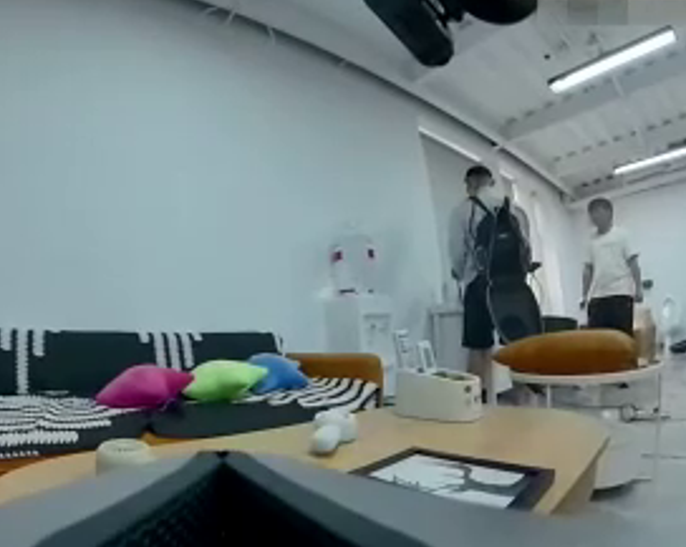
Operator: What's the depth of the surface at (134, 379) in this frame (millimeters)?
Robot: 1101 millimeters.
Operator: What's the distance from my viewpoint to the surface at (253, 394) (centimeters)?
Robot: 142.1 centimeters.
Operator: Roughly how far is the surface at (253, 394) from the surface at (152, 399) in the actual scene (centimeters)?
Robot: 42.3 centimeters.
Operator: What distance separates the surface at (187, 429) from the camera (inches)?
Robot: 38.3 inches.
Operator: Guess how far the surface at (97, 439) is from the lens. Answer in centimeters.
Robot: 79.6 centimeters.
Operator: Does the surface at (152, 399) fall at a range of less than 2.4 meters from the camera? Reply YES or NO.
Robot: YES.
